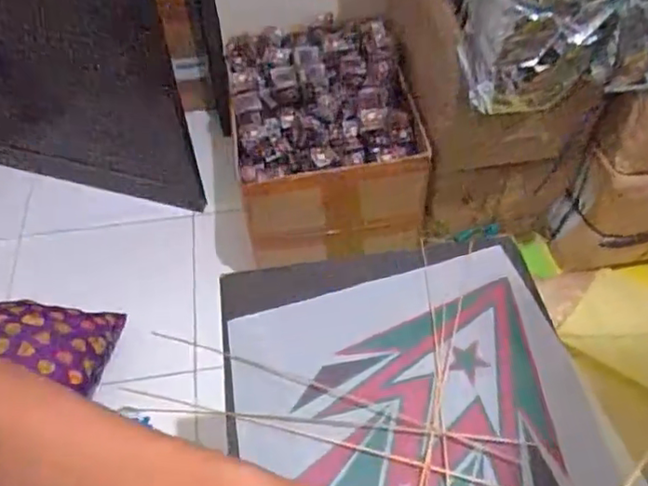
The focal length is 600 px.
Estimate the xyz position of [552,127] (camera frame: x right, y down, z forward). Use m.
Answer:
(0.487, -0.248, 1.264)

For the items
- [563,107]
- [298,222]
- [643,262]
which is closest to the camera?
[563,107]

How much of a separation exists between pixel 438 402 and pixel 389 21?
3.534 feet

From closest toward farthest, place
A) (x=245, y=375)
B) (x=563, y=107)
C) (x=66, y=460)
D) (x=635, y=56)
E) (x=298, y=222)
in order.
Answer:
(x=66, y=460) → (x=245, y=375) → (x=635, y=56) → (x=563, y=107) → (x=298, y=222)

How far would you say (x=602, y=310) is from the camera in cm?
156.5

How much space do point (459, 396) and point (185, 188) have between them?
1.345 meters

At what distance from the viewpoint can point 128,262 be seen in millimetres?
1875

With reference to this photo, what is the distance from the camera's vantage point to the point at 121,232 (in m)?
1.830

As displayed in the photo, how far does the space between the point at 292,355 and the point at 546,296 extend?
1069 millimetres

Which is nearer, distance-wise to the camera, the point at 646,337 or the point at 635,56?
the point at 635,56

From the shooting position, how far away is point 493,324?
28.77 inches

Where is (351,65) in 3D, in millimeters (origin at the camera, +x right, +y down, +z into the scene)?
(68, -444, 1472)

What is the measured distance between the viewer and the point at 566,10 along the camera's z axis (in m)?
0.922

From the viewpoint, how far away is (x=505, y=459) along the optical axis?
0.633 meters

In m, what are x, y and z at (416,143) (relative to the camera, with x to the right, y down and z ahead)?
(0.207, -0.224, 1.330)

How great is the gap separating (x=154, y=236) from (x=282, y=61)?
0.701m

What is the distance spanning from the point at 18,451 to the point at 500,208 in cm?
135.4

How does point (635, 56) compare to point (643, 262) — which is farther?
point (643, 262)

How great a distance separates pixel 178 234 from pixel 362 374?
1.239 metres

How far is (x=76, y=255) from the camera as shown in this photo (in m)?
1.863

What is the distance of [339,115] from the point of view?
1.426 m

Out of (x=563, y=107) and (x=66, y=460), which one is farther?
(x=563, y=107)

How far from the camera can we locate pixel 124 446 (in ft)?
1.095
